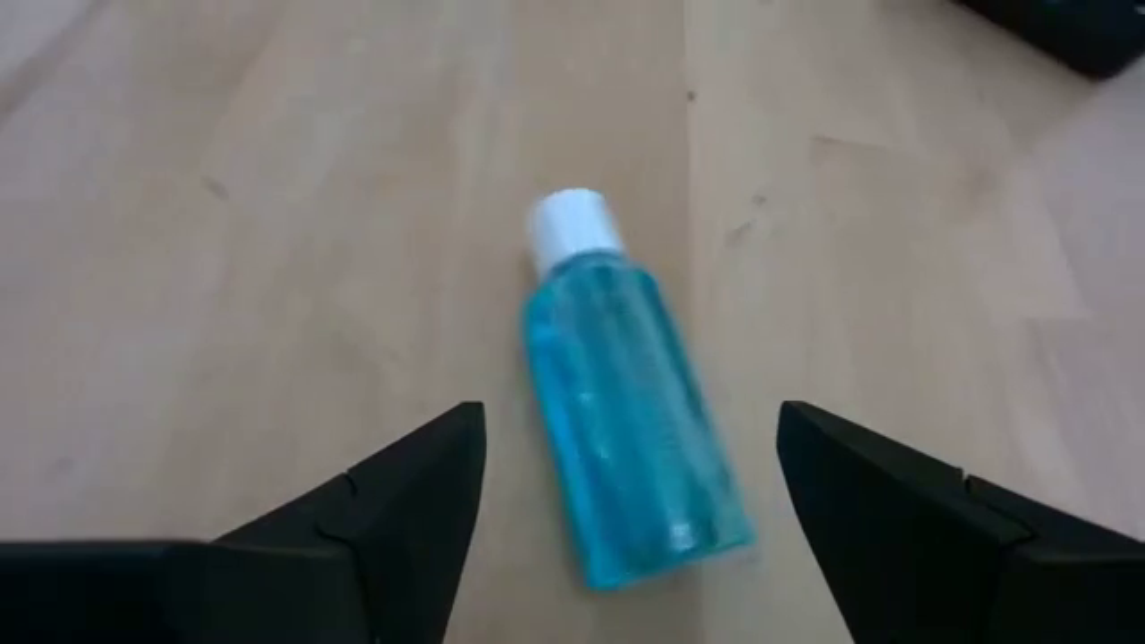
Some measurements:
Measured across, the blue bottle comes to 0.04 m.
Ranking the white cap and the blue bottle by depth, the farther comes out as the white cap.
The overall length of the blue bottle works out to 0.09 m.
